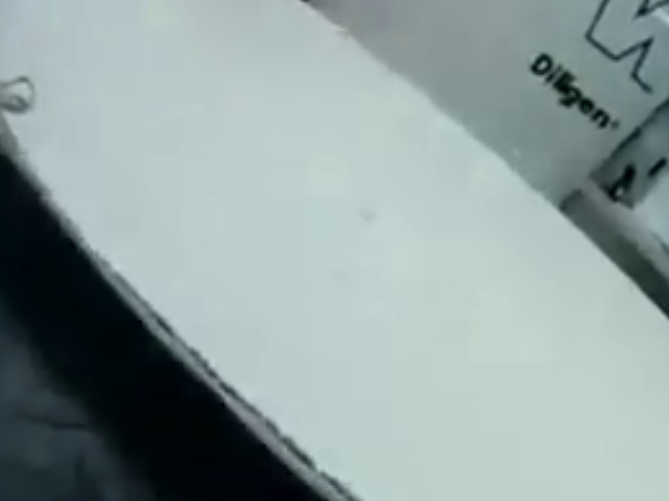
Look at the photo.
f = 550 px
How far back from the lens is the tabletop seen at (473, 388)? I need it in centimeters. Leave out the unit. 29.8
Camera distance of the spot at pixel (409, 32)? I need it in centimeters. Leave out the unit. 253.5
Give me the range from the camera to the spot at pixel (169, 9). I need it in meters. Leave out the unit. 0.547
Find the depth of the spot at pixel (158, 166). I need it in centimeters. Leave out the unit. 30.9
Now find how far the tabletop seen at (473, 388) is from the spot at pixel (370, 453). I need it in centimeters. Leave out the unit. 10.3
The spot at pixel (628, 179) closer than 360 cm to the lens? Yes
